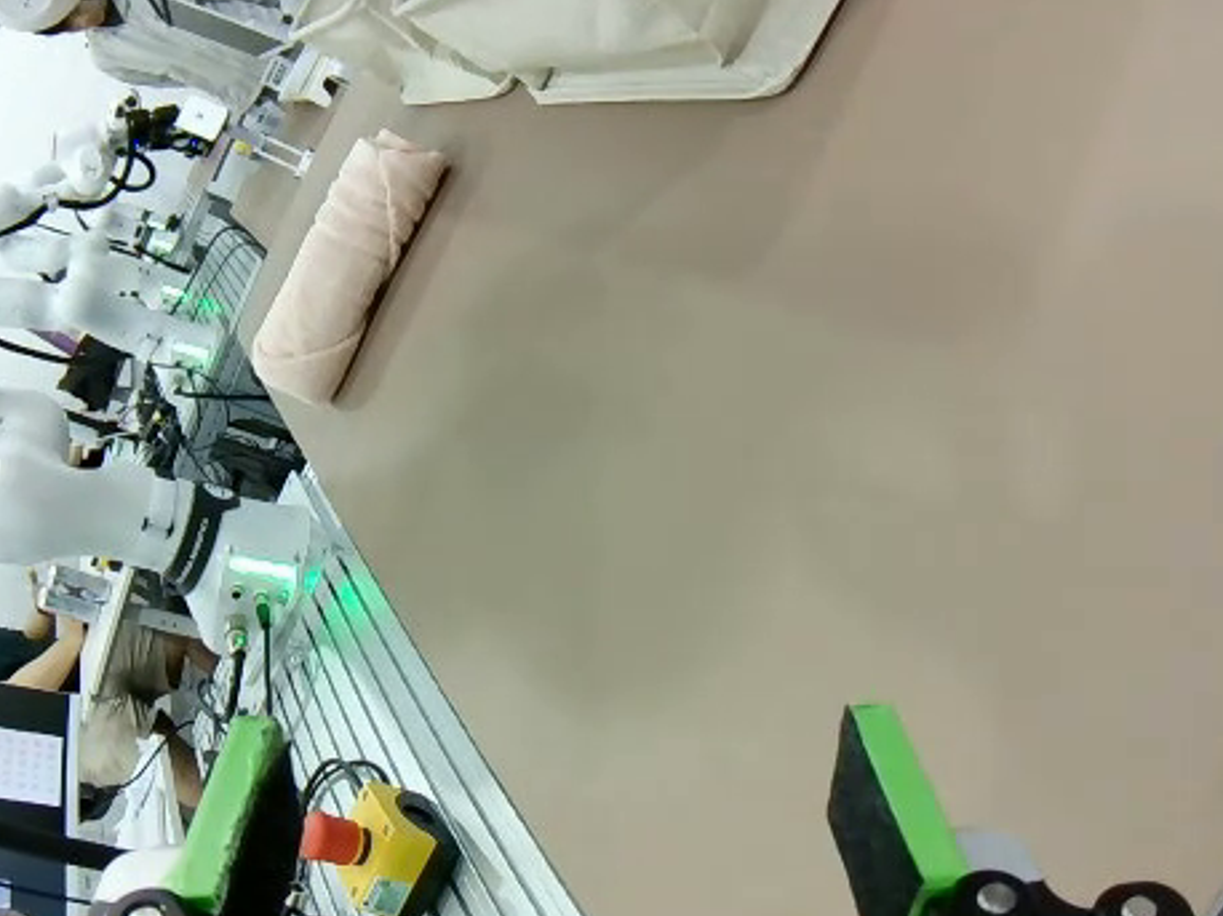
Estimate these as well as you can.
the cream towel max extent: 21.8 centimetres
